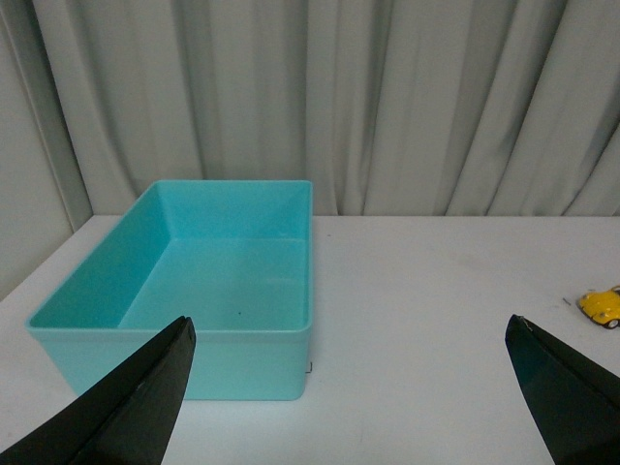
Is pixel (22, 120) more remote from the camera than pixel (512, 136)? (Y/N)
N
Straight-line distance, pixel (330, 177) to pixel (497, 74)? I need it in metres. Tell me briefly.
0.28 meters or so.
Depth reading at pixel (548, 128)? I need it in metres. Tell me briefly.
Maybe 0.58 meters.
Give me the depth of pixel (577, 151). I need it in metres. Tell me briefly.
About 0.60 meters.
